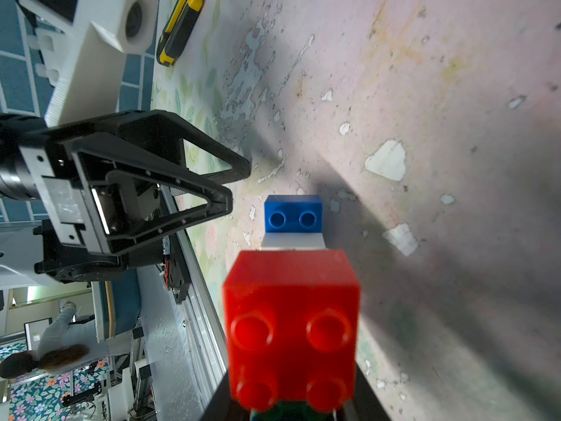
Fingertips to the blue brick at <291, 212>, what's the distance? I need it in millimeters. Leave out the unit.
61

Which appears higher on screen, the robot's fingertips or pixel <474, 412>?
the robot's fingertips

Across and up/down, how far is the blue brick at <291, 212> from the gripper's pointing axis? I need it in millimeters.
right by 2; up by 33

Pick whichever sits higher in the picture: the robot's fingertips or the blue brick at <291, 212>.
the blue brick at <291, 212>

